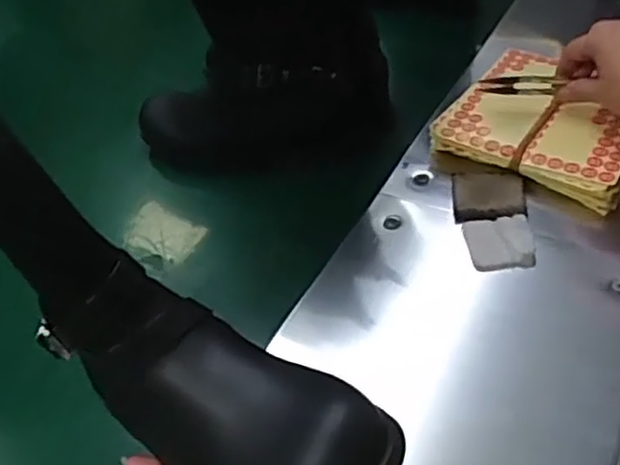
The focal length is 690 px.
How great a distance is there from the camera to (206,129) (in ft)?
2.32

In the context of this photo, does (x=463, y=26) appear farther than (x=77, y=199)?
No

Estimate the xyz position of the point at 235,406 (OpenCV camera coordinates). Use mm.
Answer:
(-35, 83, 330)

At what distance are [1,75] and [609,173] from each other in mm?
1314

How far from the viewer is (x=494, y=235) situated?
54.8cm

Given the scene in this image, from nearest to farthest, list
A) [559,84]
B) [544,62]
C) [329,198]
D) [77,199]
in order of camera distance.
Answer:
[559,84], [544,62], [329,198], [77,199]

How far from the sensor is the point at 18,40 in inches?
56.02

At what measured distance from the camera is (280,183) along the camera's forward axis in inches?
29.54

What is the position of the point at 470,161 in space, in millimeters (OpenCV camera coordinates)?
(145, -64, 614)

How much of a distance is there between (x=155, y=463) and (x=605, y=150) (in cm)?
43.5

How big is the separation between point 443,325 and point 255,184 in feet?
1.05

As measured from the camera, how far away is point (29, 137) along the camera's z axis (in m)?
1.57

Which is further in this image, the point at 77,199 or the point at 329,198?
the point at 77,199

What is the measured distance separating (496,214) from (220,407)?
31.8cm

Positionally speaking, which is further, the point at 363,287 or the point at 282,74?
the point at 363,287

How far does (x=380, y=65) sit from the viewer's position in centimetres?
65.2

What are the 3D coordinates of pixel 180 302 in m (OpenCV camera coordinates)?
(-0.067, 0.036, 0.362)

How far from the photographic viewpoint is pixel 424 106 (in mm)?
1011

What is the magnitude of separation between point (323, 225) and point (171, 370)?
18.01 inches

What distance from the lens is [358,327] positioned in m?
0.87

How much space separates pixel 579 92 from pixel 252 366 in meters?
0.41

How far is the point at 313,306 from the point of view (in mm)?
844

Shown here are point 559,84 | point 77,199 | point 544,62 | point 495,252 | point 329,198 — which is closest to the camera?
point 495,252
